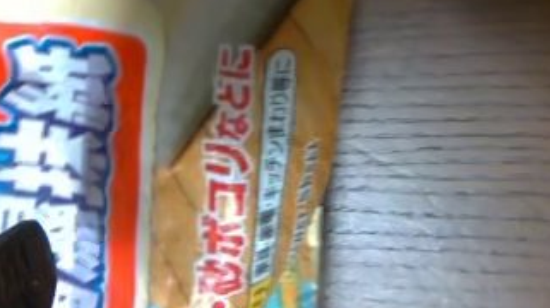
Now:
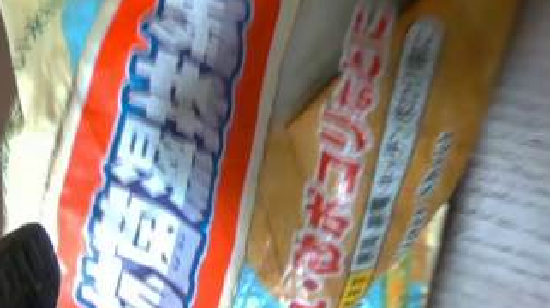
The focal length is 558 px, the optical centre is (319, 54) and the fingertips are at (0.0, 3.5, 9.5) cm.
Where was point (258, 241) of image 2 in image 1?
[160, 281]
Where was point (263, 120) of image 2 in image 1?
[146, 166]
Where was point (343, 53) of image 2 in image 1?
[215, 89]
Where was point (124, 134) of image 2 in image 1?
out of view
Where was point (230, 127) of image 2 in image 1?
[112, 179]
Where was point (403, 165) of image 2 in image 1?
[282, 176]
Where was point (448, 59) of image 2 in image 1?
[304, 78]
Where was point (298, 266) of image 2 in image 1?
[204, 291]
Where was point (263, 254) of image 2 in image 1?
[166, 291]
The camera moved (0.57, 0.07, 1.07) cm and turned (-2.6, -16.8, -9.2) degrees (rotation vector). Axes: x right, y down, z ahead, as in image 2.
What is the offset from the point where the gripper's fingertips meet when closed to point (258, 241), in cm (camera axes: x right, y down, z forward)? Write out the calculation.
Same point in image 1: (160, 281)
Lens distortion: small
Corrected for the turn = (160, 281) rotated by (2.6, 16.8, 9.2) degrees = (298, 229)
Parallax in x = 298 - 258 = 40 px
Pixels from centre = 298 - 319 = -21 px
Depth = (focal length * move right - pixels from centre * move ahead) / parallax = (558 * 0.57 - (-21) * 1.07) / 40 = (318.06 - (-22.47)) / 40 = 340.53 / 40 = 8.5 cm
Right of the camera = (x - centre x) * depth / focal length = (258 - 319) * 8.5 / 558 = -0.9 cm
Down from the camera = (y - centre y) * depth / focal length = (241 - 54) * 8.5 / 558 = 2.8 cm
From the fingertips = (right, down, depth) - fingertips = (-0.9, 2.8, 8.5) - (0.0, 3.5, 9.5) = (-0.9, -0.7, -1.0) cm
Would the fingertips close on that exact spot? yes
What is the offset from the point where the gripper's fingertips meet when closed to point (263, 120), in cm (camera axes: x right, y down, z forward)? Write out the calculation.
Same point in image 1: (146, 166)
Lens distortion: small
Corrected for the turn = (146, 166) rotated by (2.6, 16.8, 9.2) degrees = (302, 120)
Parallax in x = 302 - 263 = 39 px
Pixels from centre = 302 - 319 = -17 px
Depth = (focal length * move right - pixels from centre * move ahead) / parallax = (558 * 0.57 - (-17) * 1.07) / 39 = (318.06 - (-18.19)) / 39 = 336.25 / 39 = 8.6 cm
Right of the camera = (x - centre x) * depth / focal length = (263 - 319) * 8.6 / 558 = -0.9 cm
Down from the camera = (y - centre y) * depth / focal length = (120 - 54) * 8.6 / 558 = 1.0 cm
From the fingertips = (right, down, depth) - fingertips = (-0.9, 1.0, 8.6) - (0.0, 3.5, 9.5) = (-0.9, -2.5, -0.9) cm
Would the fingertips close on that exact spot? no
